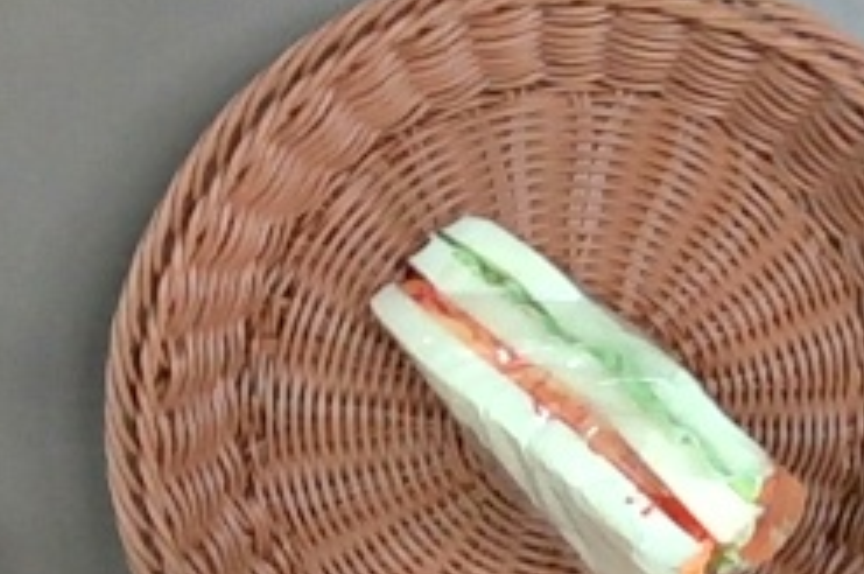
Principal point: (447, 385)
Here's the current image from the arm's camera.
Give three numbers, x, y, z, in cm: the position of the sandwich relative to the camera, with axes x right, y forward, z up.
(6.1, 37.8, -3.2)

